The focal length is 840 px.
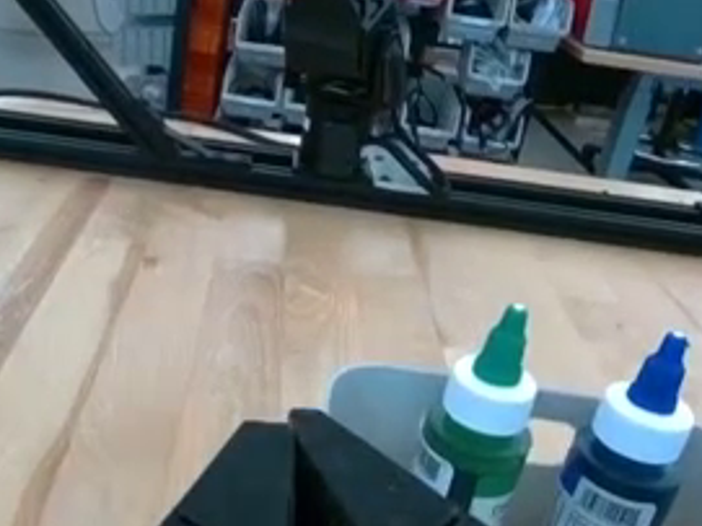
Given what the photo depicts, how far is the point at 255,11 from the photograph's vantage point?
226.9 centimetres

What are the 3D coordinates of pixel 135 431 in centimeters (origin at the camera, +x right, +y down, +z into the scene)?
(-9.9, 7.7, 37.3)

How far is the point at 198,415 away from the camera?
39.6cm

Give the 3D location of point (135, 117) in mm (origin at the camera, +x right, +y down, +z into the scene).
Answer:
(-170, -115, 651)

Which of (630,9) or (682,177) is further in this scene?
(682,177)

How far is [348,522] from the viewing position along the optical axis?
76mm

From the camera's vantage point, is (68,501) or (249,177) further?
(249,177)

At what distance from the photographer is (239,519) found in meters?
0.072

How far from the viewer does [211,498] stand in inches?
2.99

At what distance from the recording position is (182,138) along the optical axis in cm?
67.3

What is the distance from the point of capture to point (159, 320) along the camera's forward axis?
471 mm

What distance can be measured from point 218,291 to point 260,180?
181 mm

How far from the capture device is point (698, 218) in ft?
2.517

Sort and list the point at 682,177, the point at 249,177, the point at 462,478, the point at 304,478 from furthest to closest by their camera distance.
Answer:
the point at 682,177 → the point at 249,177 → the point at 462,478 → the point at 304,478

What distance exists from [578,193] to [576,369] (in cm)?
29.6

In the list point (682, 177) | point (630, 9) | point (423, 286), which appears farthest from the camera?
point (682, 177)

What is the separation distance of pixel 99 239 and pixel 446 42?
1831 millimetres

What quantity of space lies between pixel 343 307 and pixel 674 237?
32.9 centimetres

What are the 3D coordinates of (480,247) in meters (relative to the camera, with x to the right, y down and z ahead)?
(0.094, -0.011, 0.662)

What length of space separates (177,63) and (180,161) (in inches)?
79.85

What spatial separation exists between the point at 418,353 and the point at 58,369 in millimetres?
204

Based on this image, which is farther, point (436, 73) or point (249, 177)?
point (436, 73)

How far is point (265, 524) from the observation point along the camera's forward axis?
71 millimetres
